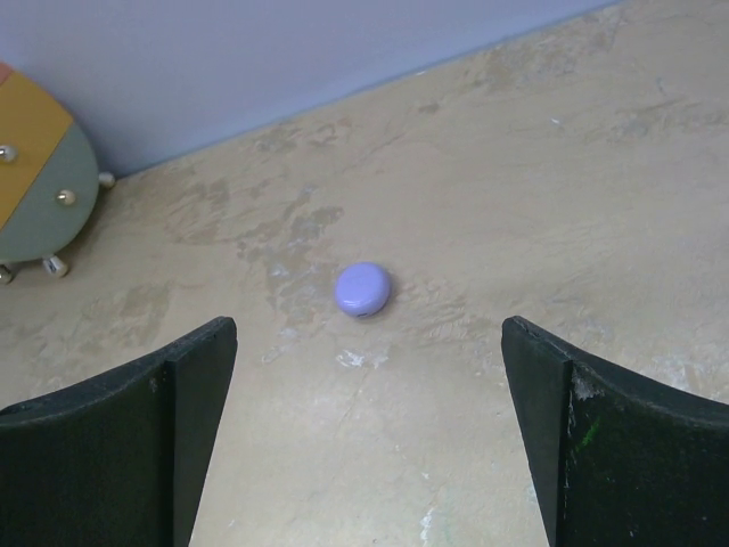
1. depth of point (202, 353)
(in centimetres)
The range from the camera to point (202, 353) is 12.0 cm.
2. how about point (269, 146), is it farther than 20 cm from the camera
Yes.
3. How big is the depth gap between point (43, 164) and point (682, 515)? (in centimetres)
Compared with point (682, 515), point (43, 164) is farther from the lens by 48.9 cm.
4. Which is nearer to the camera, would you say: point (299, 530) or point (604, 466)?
Of point (299, 530) and point (604, 466), nearest the camera position is point (604, 466).
